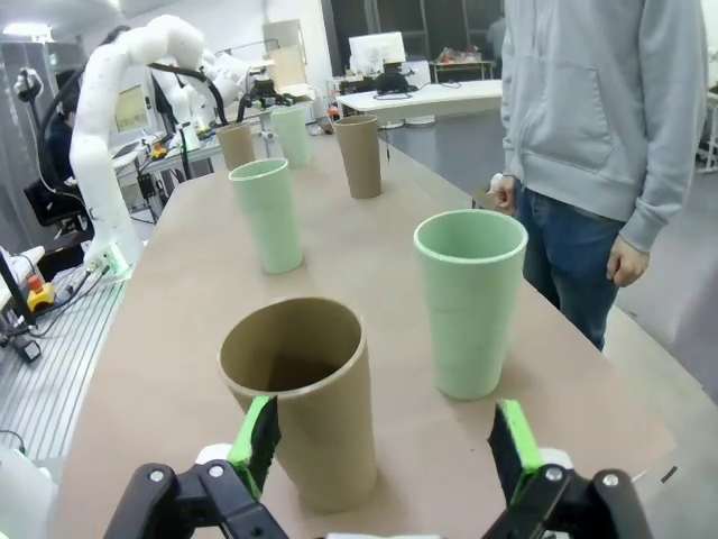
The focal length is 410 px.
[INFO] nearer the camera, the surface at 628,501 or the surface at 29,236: the surface at 628,501
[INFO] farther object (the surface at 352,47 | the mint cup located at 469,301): the surface at 352,47
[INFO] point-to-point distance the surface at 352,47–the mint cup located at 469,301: 5375 mm
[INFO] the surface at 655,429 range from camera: 285 mm
